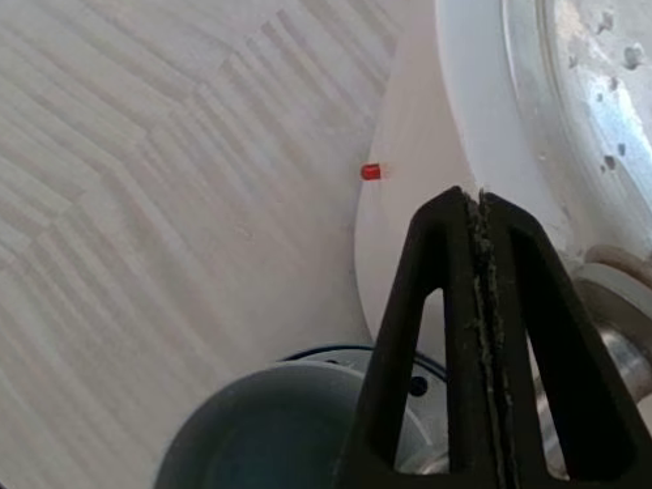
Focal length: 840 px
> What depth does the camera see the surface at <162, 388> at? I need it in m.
0.388 m
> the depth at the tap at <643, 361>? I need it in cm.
14.4 cm
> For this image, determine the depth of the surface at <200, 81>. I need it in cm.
42.3 cm
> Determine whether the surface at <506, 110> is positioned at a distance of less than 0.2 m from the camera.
yes
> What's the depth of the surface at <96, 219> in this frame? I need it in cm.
40.8 cm
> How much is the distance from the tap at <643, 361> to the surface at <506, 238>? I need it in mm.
48 mm
